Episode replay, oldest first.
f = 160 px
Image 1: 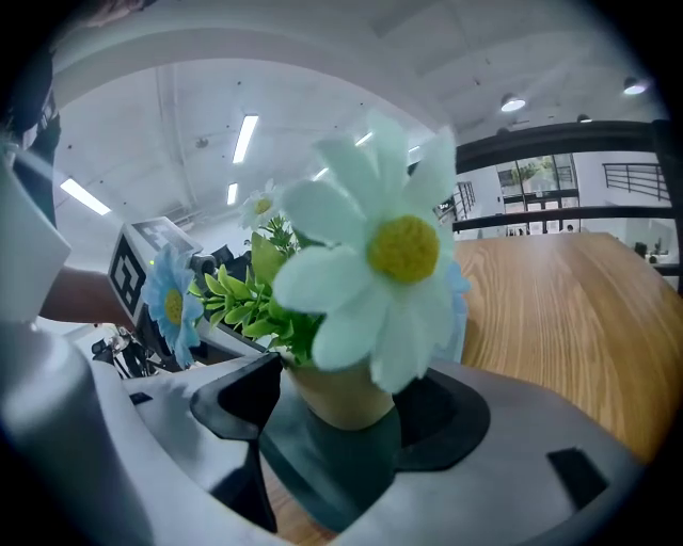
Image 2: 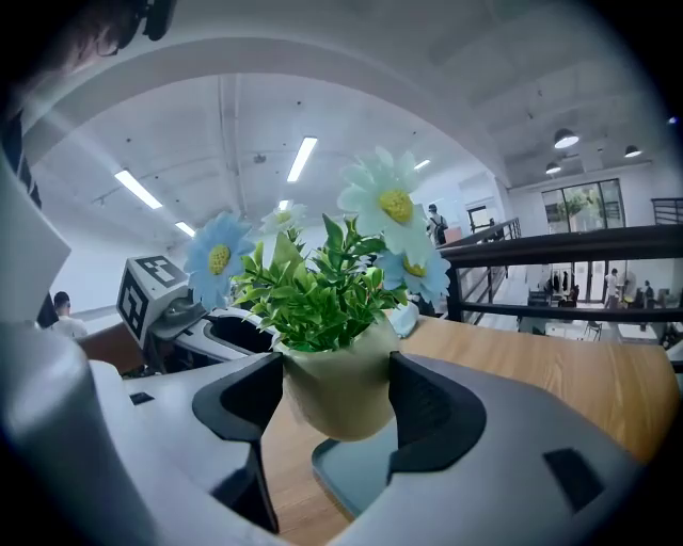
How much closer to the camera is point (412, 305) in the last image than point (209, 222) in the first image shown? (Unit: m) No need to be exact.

3.6 meters

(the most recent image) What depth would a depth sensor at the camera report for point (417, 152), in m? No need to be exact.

3.7 meters

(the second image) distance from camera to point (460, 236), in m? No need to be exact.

2.0 meters

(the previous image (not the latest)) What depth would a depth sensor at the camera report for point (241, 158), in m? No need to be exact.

2.3 meters

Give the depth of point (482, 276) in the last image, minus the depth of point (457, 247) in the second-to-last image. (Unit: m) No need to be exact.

0.8 meters

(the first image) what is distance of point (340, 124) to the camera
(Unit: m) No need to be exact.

3.4 meters

